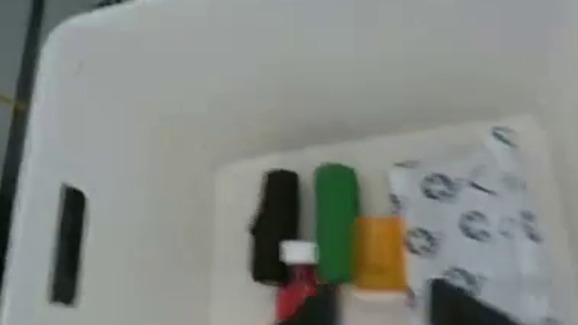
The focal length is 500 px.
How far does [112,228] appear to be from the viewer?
0.345 m

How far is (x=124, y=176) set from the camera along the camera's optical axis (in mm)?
368

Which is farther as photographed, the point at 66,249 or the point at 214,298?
the point at 214,298

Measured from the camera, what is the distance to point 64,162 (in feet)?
1.055

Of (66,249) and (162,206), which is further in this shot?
(162,206)

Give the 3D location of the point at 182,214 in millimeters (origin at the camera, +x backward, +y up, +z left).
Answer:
(-422, -44, 89)

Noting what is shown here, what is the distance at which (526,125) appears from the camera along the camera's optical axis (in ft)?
1.345

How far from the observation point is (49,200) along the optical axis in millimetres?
306

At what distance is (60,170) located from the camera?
1.039 feet

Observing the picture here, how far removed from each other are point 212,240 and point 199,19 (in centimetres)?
20.1

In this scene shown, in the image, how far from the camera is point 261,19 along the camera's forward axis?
0.336 metres

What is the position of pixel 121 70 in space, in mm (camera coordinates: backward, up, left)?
(-362, 62, 115)

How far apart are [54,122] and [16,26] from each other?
2279mm

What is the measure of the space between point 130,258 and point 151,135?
0.331 ft

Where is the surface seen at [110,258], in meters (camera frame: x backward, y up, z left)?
(-0.337, -0.065, 0.119)

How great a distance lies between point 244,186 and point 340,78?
0.485 ft

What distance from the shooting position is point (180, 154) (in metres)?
0.434

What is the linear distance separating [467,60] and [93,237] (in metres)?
0.288

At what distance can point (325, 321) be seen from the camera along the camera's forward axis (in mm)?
86
